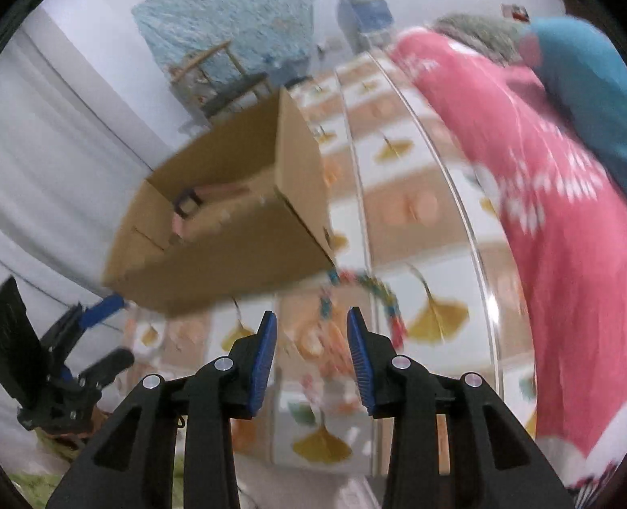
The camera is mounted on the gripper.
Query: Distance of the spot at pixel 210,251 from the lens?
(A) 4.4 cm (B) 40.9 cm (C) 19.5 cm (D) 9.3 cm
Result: C
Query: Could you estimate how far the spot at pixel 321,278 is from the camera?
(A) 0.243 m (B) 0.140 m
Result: A
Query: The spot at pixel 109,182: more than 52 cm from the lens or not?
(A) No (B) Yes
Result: B
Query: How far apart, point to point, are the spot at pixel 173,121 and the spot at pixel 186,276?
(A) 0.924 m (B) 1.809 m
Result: B
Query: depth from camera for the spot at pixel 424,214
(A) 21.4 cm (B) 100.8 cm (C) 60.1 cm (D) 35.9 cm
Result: A
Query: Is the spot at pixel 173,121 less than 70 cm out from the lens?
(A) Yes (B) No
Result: B
